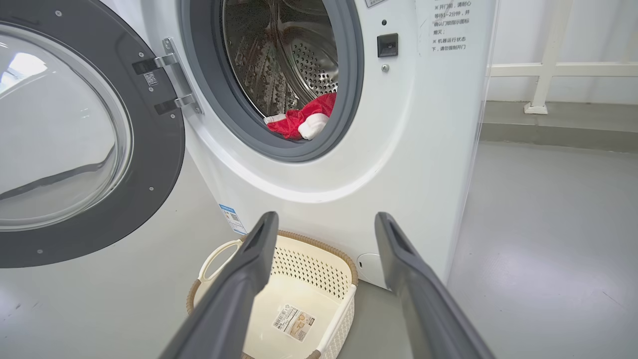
> What's the length of the vector from the basket at [309, 269] to the steel drum at [299, 54]? No need to be exact.
635mm
> Between pixel [505, 103] and the steel drum at [299, 54], which is nearer the lens?
The steel drum at [299, 54]
> Between pixel [70, 46] and pixel [447, 146], how far is it? No need to be exact.
564mm
